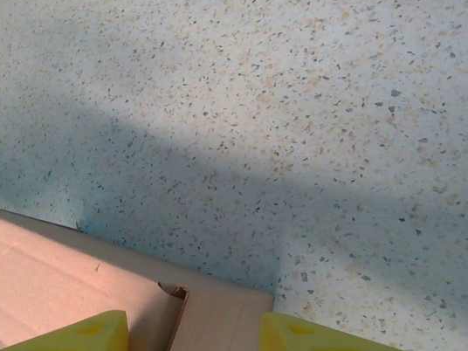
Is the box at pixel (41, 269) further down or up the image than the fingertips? up
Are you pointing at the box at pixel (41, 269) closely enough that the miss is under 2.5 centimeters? no
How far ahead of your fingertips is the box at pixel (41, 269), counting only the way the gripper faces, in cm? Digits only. 2.7
